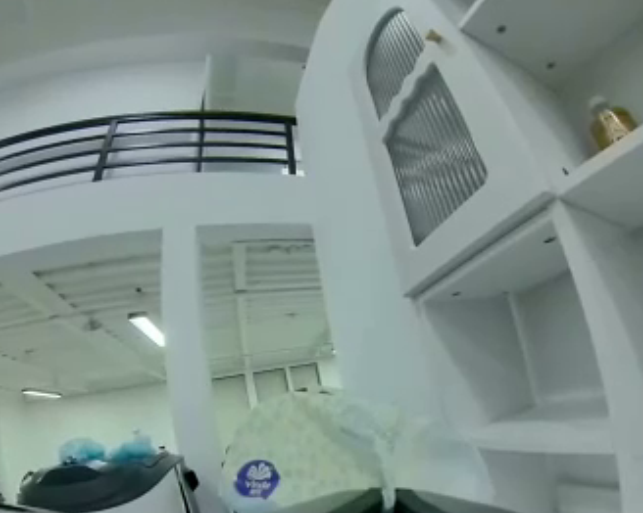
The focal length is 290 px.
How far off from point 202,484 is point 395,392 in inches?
45.69

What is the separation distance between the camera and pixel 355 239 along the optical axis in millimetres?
1418

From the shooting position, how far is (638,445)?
13.3cm

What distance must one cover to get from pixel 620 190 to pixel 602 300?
0.128m

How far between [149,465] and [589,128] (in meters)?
1.309

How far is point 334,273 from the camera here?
1738 mm

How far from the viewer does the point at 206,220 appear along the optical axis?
80.09 inches

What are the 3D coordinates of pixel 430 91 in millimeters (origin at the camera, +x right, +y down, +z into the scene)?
(152, -264, 439)

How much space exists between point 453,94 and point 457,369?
0.410 metres

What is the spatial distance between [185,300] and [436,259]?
1.669 meters

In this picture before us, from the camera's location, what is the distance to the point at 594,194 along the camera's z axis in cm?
23.2

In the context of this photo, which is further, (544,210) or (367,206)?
(367,206)

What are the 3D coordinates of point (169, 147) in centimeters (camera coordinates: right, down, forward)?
(-129.4, -96.1, 258.8)

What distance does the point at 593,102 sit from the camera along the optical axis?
0.334 m

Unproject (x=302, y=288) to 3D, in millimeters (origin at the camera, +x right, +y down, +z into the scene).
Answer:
(-222, 367, 3526)

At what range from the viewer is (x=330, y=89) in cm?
183.5

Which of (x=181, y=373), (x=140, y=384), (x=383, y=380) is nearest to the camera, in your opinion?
(x=383, y=380)

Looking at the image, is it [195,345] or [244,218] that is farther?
[244,218]

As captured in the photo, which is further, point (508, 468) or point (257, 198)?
point (257, 198)

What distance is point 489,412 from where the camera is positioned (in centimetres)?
38.7

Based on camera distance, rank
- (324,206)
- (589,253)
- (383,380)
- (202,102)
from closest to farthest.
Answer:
(589,253), (383,380), (324,206), (202,102)

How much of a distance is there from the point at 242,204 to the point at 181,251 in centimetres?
51.5

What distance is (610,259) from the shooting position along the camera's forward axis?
23.3 centimetres
